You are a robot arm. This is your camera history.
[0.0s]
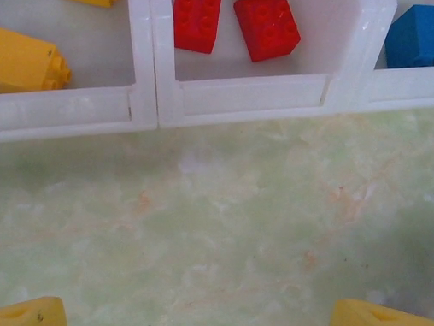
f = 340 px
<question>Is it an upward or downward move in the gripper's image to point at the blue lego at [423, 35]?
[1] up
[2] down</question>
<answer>1</answer>
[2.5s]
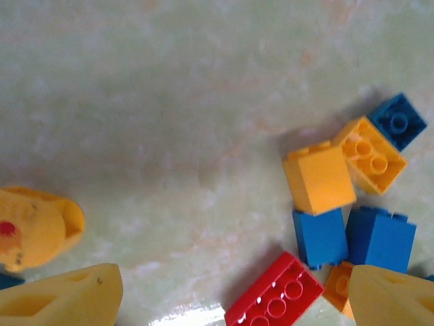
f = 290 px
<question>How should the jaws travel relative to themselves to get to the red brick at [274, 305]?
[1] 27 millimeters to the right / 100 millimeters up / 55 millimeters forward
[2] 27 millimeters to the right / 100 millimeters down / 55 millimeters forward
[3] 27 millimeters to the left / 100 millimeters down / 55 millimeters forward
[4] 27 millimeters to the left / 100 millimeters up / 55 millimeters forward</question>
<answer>2</answer>
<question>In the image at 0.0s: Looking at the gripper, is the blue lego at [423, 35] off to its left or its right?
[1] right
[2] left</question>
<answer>1</answer>
